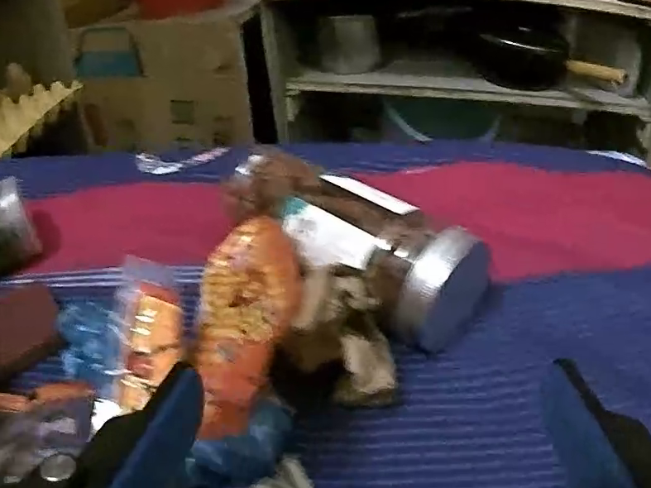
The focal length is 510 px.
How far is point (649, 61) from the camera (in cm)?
81.2
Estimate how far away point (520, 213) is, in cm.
31.3
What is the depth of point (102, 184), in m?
0.361
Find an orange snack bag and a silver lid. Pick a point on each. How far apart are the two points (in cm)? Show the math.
Orange snack bag: pixel (250, 277), depth ≈ 23.2 cm
Silver lid: pixel (447, 281), depth ≈ 21.5 cm
Difference in the image plane ≈ 8.9 cm
Depth difference = 23.2 − 21.5 = 1.7 cm
Straight-line distance = √(difference in the image plane² + depth difference²) = √(8.9² + 1.7²) = 9.1 cm
